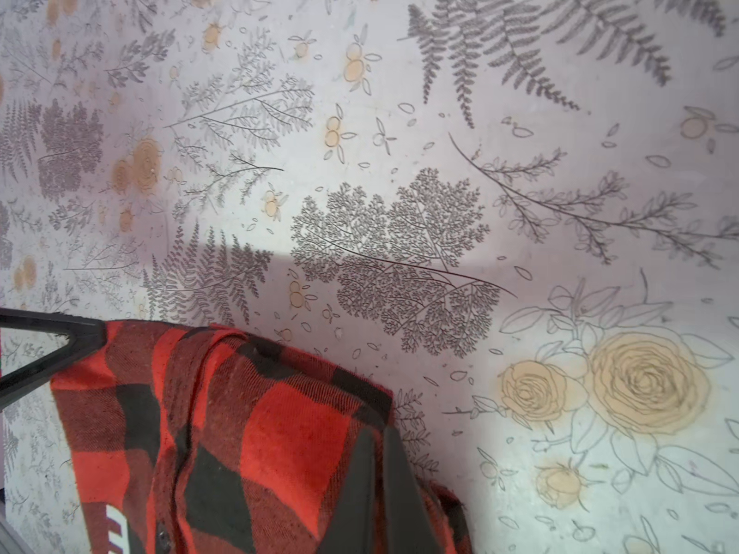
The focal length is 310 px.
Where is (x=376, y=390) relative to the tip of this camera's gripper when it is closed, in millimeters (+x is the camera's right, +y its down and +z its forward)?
(2, 13, 85)

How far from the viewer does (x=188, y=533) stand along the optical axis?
0.583 ft

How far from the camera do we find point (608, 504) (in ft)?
0.43

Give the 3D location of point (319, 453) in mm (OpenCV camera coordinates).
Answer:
(-18, 61, 117)

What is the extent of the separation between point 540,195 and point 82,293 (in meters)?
0.44

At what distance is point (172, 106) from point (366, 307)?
0.757ft

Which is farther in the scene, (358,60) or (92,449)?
(92,449)

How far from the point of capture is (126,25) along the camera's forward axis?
28.4cm

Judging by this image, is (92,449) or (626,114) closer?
(626,114)

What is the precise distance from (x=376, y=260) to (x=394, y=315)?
31 millimetres

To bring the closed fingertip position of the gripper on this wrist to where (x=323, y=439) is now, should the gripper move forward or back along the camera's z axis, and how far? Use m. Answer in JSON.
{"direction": "forward", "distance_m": 0.023}

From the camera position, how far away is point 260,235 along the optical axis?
21.8cm

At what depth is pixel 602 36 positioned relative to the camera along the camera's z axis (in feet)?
0.40

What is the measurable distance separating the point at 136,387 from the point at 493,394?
201 mm

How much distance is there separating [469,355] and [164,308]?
0.26m

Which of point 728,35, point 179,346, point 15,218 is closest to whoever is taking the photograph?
point 728,35

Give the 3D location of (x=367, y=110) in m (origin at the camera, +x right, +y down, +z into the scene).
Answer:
(-0.001, -0.088, 0.174)

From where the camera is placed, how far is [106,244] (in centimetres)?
31.8

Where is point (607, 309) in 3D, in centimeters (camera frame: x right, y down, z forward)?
(9.9, 1.3, 12.7)

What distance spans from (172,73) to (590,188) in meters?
0.31

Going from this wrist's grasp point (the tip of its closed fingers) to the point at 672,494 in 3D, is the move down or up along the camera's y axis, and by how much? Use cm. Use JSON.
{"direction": "down", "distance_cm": 3.2}

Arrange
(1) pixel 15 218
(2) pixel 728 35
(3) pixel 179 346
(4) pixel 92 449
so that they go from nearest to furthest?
(2) pixel 728 35 < (3) pixel 179 346 < (4) pixel 92 449 < (1) pixel 15 218

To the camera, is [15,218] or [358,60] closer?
[358,60]

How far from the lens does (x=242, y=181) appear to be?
0.735 feet

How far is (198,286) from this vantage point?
0.25 m

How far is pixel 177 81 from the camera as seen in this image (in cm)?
25.3

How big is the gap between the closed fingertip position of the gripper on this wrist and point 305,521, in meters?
0.05
